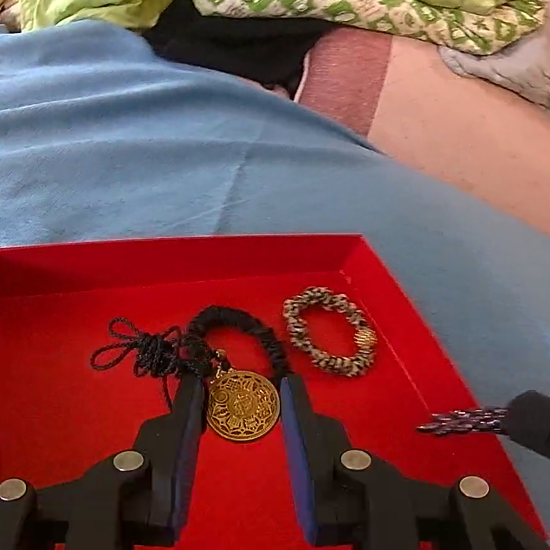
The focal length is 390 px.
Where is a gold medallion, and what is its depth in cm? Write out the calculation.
Location: (244, 407)
Endpoints: (241, 443), (245, 370)
Span in pixels = √((245 - 241)² + (443 - 370)²) = 73 px
Actual span ≈ 2.4 cm
Distance = focal length × actual span / span in pixels = 390 × 2.4 / 73 = 12.8 cm
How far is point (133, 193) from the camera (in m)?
0.275
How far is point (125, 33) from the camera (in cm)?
41.7
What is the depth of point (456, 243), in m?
0.377
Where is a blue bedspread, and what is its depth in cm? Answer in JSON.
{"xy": [56, 147], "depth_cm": 26.1}
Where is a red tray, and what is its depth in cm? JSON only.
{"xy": [43, 267], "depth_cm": 17.9}
